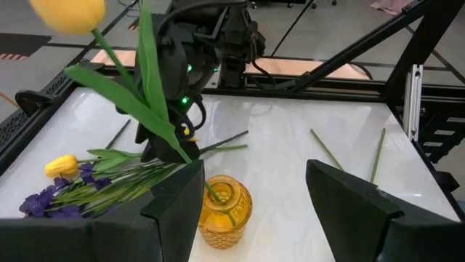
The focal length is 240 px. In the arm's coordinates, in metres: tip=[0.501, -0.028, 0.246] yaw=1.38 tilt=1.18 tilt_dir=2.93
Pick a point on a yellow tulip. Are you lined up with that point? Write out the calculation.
Yellow tulip: pixel (62, 167)
Spot straight below the gripper: below the image
Gap right in the image ~ -0.275 m
Gap up in the image ~ 0.168 m
Image right, in the arm's axes = (cos(yaw), sin(yaw)) = (cos(1.38), sin(1.38)) = (0.190, 0.982)
Image up, in the arm's axes = (-sin(yaw), cos(yaw)) = (-0.982, 0.190)
Move = gap right * image right + gap up * image up = -0.275 * (0.190, 0.982) + 0.168 * (-0.982, 0.190) = (-0.217, -0.238) m
Goal = tip + move = (0.501, -0.028) + (-0.217, -0.238) = (0.284, -0.266) m
Length of the move = sqrt((-0.217)**2 + (-0.238)**2) = 0.322 m
Lined up (within 0.02 m)? 0.322 >= 0.02, so no
